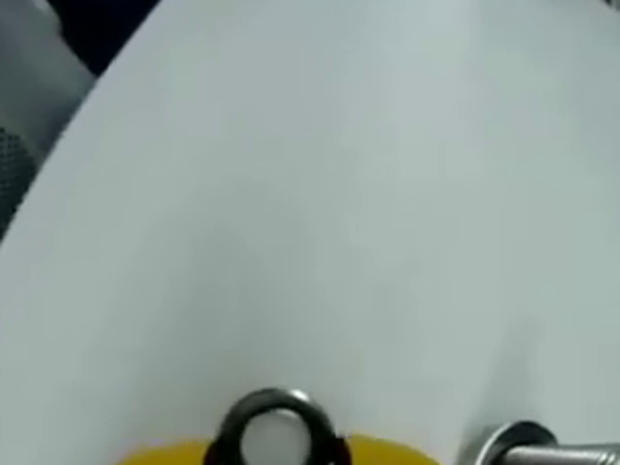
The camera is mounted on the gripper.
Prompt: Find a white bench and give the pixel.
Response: (412, 162)

